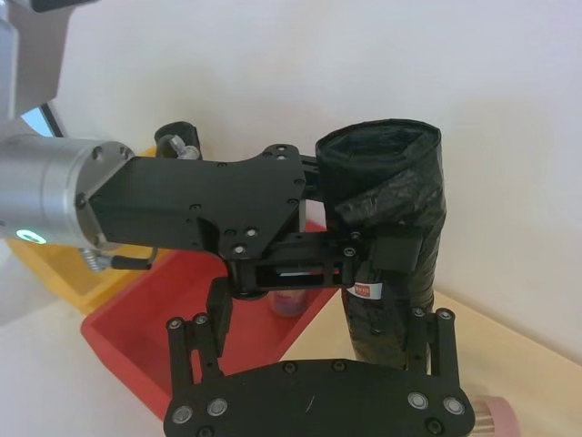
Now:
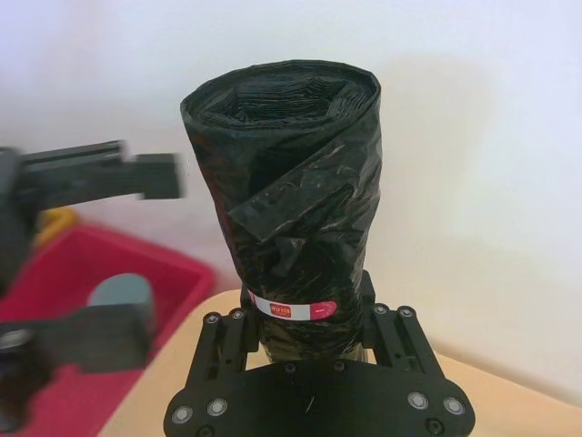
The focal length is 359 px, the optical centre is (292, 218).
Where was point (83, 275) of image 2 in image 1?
hidden
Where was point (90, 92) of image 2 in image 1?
[289, 91]
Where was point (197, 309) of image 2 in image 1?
hidden
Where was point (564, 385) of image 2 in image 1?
out of view
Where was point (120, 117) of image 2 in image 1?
[309, 114]
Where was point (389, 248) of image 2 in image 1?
[547, 258]
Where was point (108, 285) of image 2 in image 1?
hidden
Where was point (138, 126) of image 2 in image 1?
[325, 122]
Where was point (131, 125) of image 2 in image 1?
[318, 121]
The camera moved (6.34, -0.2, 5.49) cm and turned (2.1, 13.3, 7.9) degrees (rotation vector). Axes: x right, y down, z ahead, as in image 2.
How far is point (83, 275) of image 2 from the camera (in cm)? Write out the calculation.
Match in image 1: hidden, so can't triangulate
Depth by eye ~ 40.7 cm
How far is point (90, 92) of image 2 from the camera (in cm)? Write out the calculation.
Match in image 1: (289, 91)
Lens distortion: small
With the camera's turn undone = (289, 91) rotated by (-2.1, -13.3, -7.9) degrees = (188, 109)
Disparity in x = 188 - 90 = 98 px
Pixels from centre = 188 - 292 = -104 px
Depth = (focal length * move right - pixels from centre * move ahead) / disparity = (359 * 6.34 - (-104) * 5.49) / 98 = (2276.06 - (-570.96)) / 98 = 2847.02 / 98 = 29.1 cm
